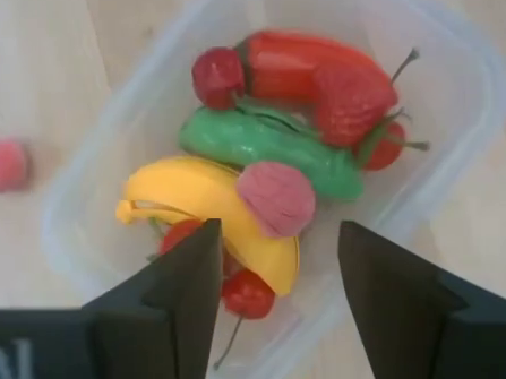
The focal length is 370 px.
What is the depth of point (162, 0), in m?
0.200
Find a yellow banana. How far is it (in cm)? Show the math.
Location: (181, 188)
Endpoints: (132, 174), (297, 252)
Size in pixels = √((297 - 132)² + (252 - 174)²) = 183 px
Real size ≈ 8.3 cm
Distance = focal length × real size / size in pixels = 370 × 8.3 / 183 = 16.8 cm
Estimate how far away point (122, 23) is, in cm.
20.3
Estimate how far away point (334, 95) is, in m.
0.146
